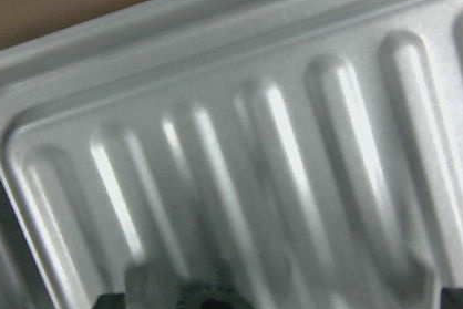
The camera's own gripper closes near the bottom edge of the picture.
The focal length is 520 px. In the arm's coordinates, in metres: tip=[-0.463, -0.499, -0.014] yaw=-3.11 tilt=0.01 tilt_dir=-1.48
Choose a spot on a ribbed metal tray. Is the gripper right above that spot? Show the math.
Ribbed metal tray: at (341, 127)
Where the gripper would land: (279, 301)
Gap right in the picture ~ 0.016 m
Gap up in the picture ~ 0.057 m
Picture right, in the arm's axes = (cos(yaw), sin(yaw)) = (cos(-3.11), sin(-3.11)) = (-1.000, -0.032)
Picture up, in the arm's axes = (-sin(yaw), cos(yaw)) = (0.032, -1.000)
Move = gap right * picture right + gap up * picture up = 0.016 * (-1.000, -0.032) + 0.057 * (0.032, -1.000) = (-0.014, -0.058) m
Goal = tip + move = (-0.463, -0.499) + (-0.014, -0.058) = (-0.477, -0.557) m
Distance to move = sqrt((-0.014)**2 + (-0.058)**2) = 0.060 m
Lined up (within 0.02 m)? 0.060 >= 0.02, so no
